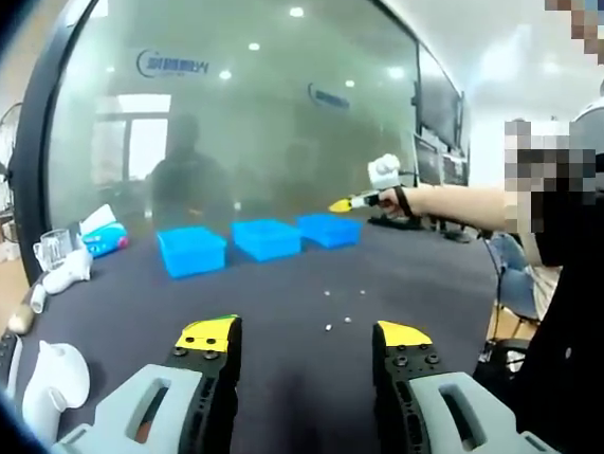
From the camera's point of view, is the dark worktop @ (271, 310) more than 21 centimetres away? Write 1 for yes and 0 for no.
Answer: 1
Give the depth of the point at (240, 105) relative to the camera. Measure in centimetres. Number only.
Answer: 63.1
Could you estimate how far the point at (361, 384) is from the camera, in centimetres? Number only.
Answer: 16.2
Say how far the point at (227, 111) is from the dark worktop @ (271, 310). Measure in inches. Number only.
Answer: 23.9
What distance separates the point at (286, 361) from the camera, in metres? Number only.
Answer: 0.194
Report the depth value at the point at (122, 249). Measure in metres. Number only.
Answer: 0.439
